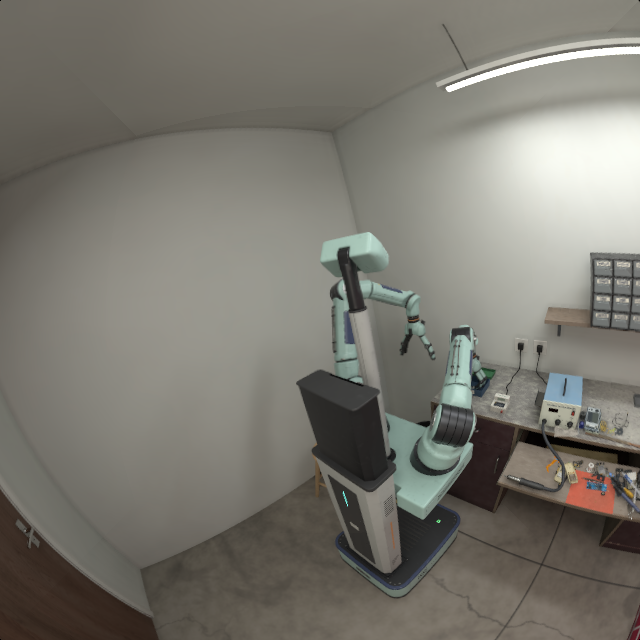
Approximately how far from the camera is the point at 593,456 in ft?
2.41

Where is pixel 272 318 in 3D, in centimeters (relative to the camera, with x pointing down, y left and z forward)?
(-0.9, 28.8, 163.6)

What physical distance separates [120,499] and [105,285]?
124.6 centimetres

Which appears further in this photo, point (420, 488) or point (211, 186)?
point (211, 186)

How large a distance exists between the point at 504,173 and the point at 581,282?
67.6 centimetres

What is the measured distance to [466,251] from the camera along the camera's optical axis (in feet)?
4.55

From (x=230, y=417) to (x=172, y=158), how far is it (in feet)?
5.05

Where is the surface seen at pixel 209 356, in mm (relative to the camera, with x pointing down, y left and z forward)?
(202, 611, 1414)

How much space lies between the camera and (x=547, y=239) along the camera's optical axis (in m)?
0.98

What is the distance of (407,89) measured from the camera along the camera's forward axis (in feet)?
3.90

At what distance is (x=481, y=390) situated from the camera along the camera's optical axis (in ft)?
4.15

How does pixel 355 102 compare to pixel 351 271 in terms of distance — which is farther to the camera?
pixel 355 102

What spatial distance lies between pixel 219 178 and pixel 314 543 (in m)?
2.29

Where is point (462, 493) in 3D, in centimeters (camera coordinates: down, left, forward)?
(109.3, -89.8, 131.0)

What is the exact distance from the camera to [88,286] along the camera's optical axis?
989 mm

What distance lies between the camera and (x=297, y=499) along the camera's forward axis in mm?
1715

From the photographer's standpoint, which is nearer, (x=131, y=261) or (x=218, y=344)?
(x=131, y=261)

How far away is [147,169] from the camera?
1.09 m

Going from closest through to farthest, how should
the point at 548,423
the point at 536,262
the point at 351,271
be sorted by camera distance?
the point at 351,271 < the point at 548,423 < the point at 536,262

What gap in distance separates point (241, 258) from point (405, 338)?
99.7cm

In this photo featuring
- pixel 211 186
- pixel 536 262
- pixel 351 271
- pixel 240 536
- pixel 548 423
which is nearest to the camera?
pixel 351 271

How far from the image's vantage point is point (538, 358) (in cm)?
118.0

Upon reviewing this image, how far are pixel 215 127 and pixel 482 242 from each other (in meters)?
1.69
